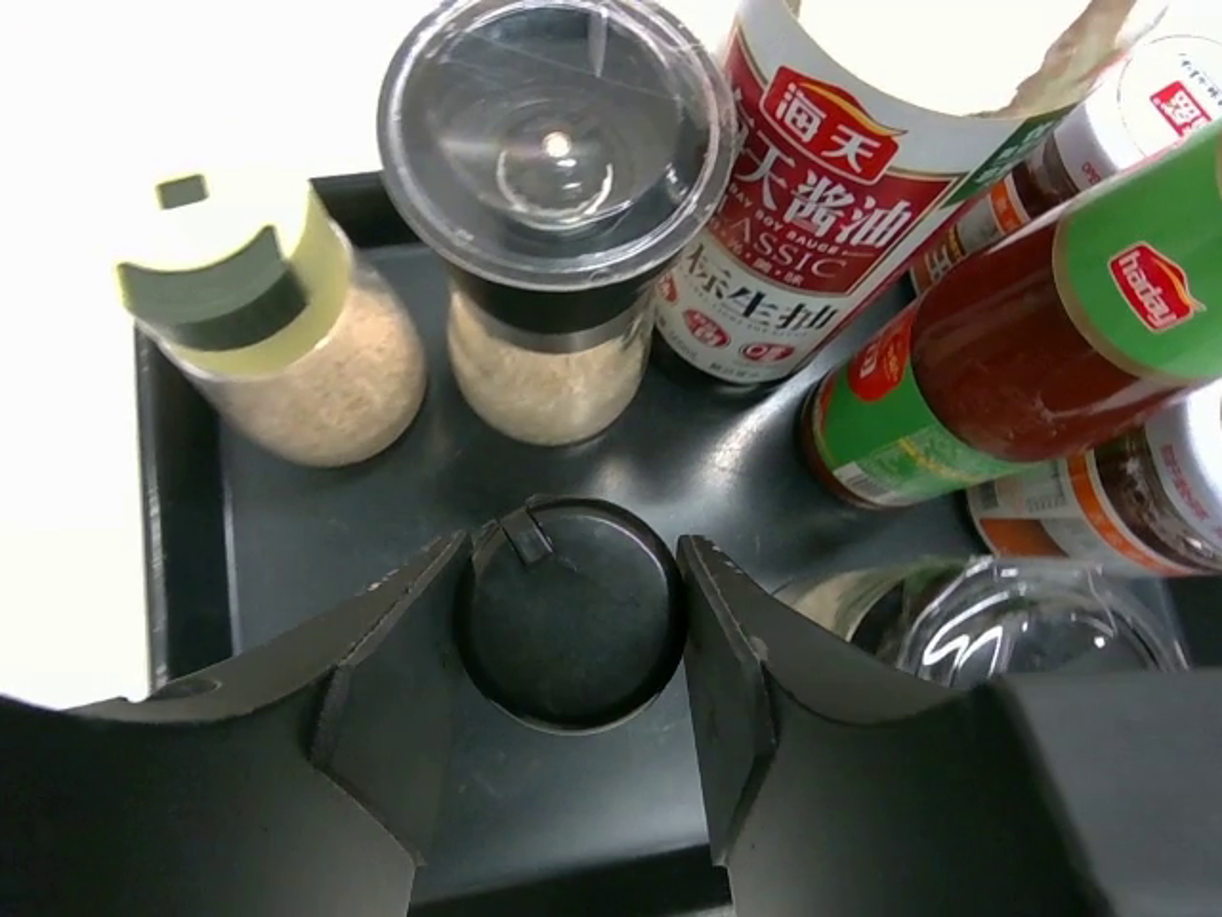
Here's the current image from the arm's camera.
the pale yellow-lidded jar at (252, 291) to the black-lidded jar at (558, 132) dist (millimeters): 67
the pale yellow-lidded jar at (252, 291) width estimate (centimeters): 5
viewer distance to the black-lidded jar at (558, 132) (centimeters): 13
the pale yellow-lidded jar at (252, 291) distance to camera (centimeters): 15
